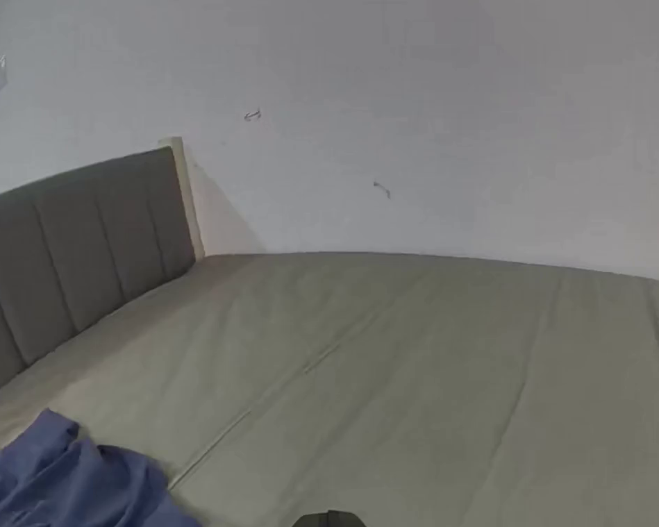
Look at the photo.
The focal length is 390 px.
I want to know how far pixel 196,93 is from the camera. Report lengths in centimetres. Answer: 106.3
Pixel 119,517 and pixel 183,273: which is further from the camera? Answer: pixel 183,273
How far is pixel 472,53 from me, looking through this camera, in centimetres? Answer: 79.2
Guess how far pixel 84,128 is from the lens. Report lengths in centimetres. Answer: 125.9
